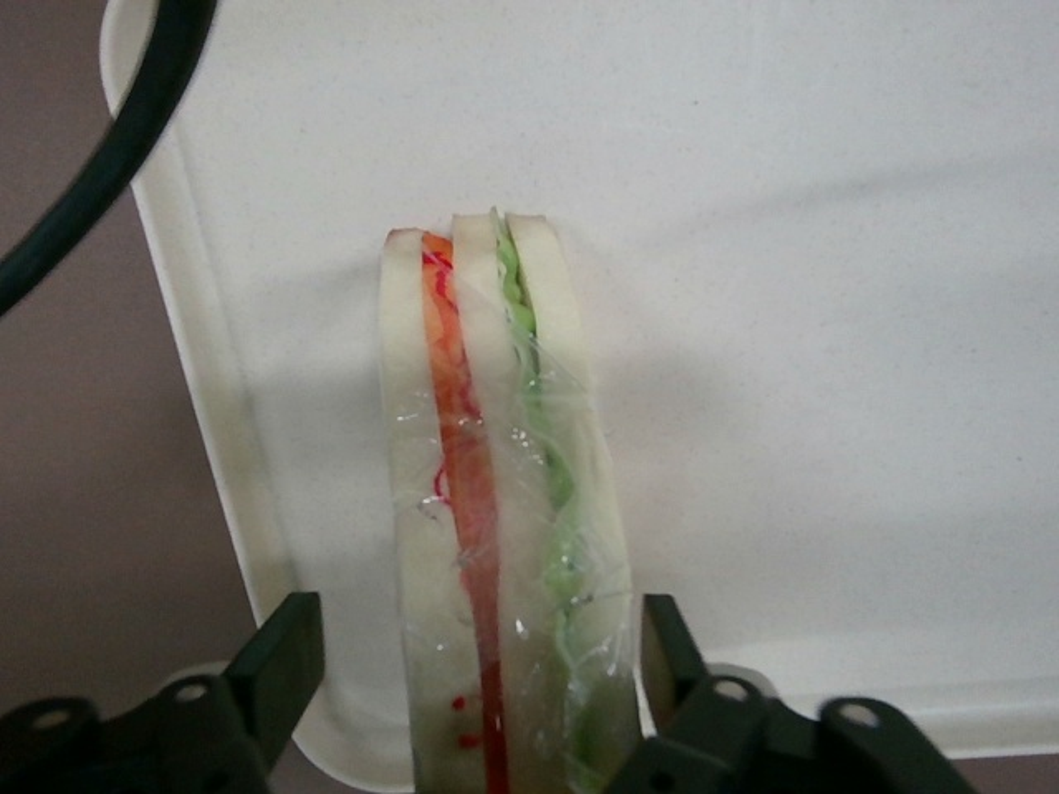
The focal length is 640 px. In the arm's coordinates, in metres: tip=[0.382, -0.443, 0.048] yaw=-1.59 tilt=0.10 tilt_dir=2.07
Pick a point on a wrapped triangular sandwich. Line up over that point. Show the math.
Wrapped triangular sandwich: at (497, 546)
Spot straight below the gripper: (486, 610)
Gap right in the picture ~ 0.006 m
Gap up in the picture ~ 0.028 m
Picture right, in the arm's axes = (cos(yaw), sin(yaw)) = (cos(-1.59), sin(-1.59)) = (-0.019, -1.000)
Picture up, in the arm's axes = (-sin(yaw), cos(yaw)) = (1.000, -0.019)
Move = gap right * picture right + gap up * picture up = 0.006 * (-0.019, -1.000) + 0.028 * (1.000, -0.019) = (0.028, -0.007) m
New position = tip + move = (0.382, -0.443) + (0.028, -0.007) = (0.410, -0.450) m
Distance to move = sqrt(0.028**2 + (-0.007)**2) = 0.029 m
Lined up before moving (within 0.02 m)? 0.029 >= 0.02, so no
